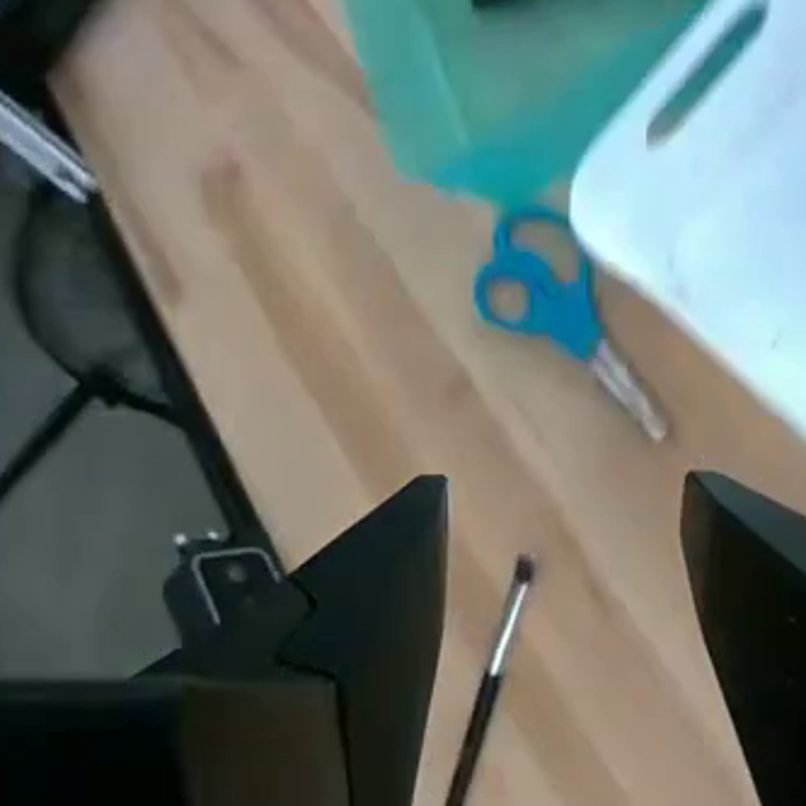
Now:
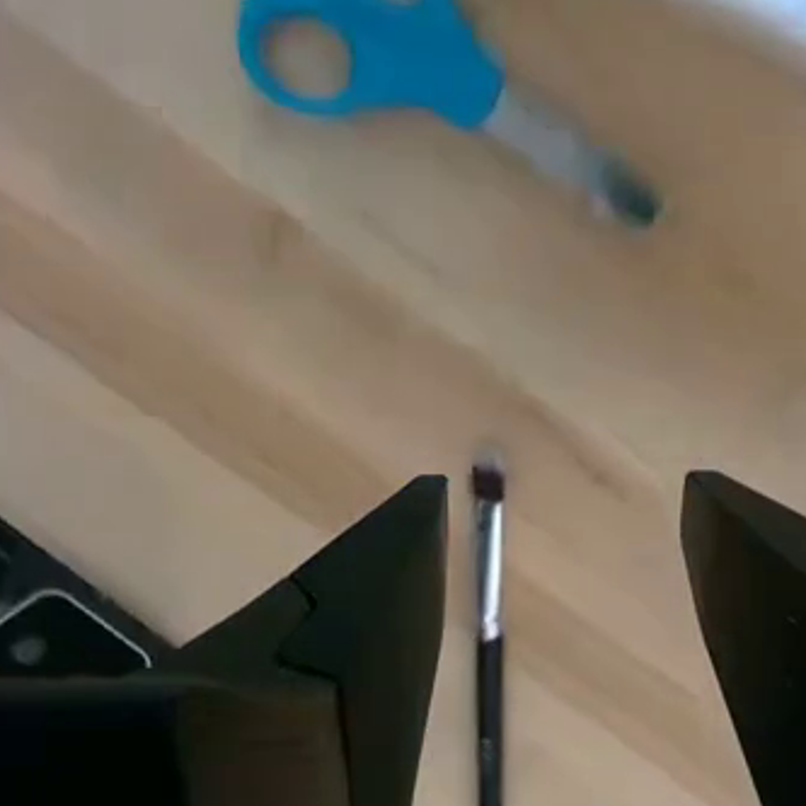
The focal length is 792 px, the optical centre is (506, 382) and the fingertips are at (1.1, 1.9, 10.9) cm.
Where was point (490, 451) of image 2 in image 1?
[530, 549]
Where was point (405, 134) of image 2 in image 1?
[548, 354]
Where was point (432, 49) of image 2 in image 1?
[573, 309]
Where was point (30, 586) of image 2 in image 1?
[249, 544]
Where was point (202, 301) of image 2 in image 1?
[409, 416]
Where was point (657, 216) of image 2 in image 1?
[667, 436]
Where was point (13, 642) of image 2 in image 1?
[230, 567]
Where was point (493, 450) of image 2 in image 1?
[532, 549]
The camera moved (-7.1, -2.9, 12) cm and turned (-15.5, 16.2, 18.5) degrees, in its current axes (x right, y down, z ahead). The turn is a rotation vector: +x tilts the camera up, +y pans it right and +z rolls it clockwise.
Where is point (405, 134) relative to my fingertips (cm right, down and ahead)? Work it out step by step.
Match in image 1: (548, 354)
Lens distortion: small
With the camera's turn undone = (548, 354) rotated by (15.5, -16.2, -18.5) degrees = (271, 155)
Shift in x = 271 - 405 = -134 px
Pixels from centre = 271 - 506 = -235 px
Depth = (focal length · move right - pixels from centre · move ahead) / shift = (792 · (-7.1) - (-235) · 12) / (-134) = (-5623.2 - (-2820)) / (-134) = -2803.2 / (-134) = 20.9 cm
Right of the camera = (x - centre x) · depth / focal length = (405 - 506) · 20.9 / 792 = -2.7 cm
Down from the camera = (y - centre y) · depth / focal length = (134 - 382) · 20.9 / 792 = -6.5 cm
Offset = (right, down, depth) - fingertips = (-2.7, -6.5, 20.9) - (1.1, 1.9, 10.9) = (-3.8, -8.4, 10.0) cm
Would the fingertips close on that exact spot? no
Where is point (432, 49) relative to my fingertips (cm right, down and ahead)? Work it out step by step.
Match in image 1: (573, 309)
Lens distortion: small
With the camera's turn undone = (573, 309) rotated by (15.5, -16.2, -18.5) degrees = (280, 99)
Shift in x = 280 - 432 = -152 px
Pixels from centre = 280 - 506 = -226 px
Depth = (focal length · move right - pixels from centre · move ahead) / shift = (792 · (-7.1) - (-226) · 12) / (-152) = (-5623.2 - (-2712)) / (-152) = -2911.2 / (-152) = 19.2 cm
Right of the camera = (x - centre x) · depth / focal length = (432 - 506) · 19.2 / 792 = -1.8 cm
Down from the camera = (y - centre y) · depth / focal length = (49 - 382) · 19.2 / 792 = -8.1 cm
Offset = (right, down, depth) - fingertips = (-1.8, -8.1, 19.2) - (1.1, 1.9, 10.9) = (-2.9, -10.0, 8.3) cm
Would the fingertips close on that exact spot? no
